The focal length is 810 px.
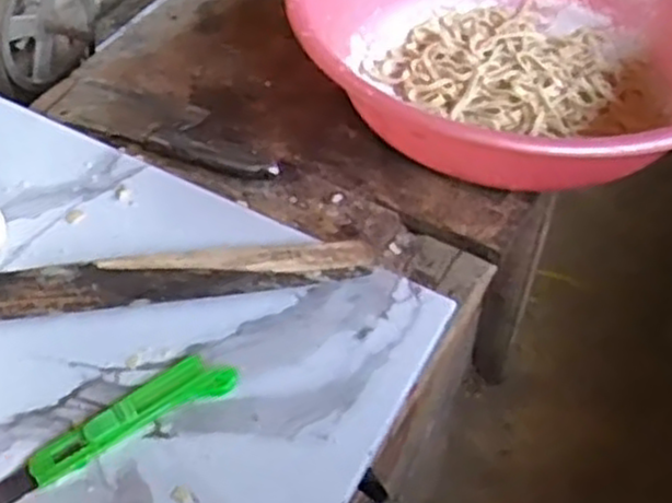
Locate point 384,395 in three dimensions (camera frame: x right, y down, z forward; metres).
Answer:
(0.030, 0.093, 0.568)

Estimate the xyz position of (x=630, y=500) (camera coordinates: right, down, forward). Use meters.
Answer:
(0.499, 0.420, 1.556)

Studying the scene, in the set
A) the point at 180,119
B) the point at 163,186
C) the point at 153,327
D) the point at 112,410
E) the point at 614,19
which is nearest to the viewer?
the point at 112,410

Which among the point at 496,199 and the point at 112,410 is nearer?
the point at 112,410

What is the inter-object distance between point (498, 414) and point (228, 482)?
1100 mm

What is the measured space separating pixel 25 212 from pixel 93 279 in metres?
0.128

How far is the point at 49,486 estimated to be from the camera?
1.687 feet

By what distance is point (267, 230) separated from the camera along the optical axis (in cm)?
65.4

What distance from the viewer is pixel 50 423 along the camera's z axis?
1.768 feet

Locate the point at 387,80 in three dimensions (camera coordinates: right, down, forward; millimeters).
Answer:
(50, -168, 792)

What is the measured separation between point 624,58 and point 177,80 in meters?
0.445

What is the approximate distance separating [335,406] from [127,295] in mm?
164

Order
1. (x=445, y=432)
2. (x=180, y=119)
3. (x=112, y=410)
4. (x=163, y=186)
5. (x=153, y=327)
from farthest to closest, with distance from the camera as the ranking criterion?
(x=445, y=432)
(x=180, y=119)
(x=163, y=186)
(x=153, y=327)
(x=112, y=410)

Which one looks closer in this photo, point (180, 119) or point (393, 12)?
point (180, 119)

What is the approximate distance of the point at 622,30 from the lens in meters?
0.837

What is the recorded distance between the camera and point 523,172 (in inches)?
25.16

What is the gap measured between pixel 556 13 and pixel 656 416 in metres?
0.954

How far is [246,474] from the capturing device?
528mm

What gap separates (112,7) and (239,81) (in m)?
1.480

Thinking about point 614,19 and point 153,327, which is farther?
point 614,19

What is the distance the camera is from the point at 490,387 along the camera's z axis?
1.563 meters

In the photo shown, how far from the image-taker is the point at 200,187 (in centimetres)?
69.2

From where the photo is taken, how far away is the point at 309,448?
54.1cm
